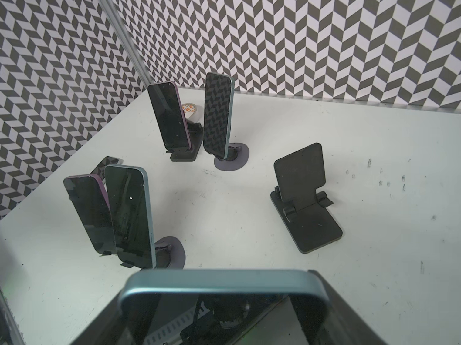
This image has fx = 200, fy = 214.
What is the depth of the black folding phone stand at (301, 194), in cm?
29.3
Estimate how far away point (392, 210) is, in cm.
31.2
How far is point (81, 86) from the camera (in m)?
0.693
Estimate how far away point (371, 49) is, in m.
0.396
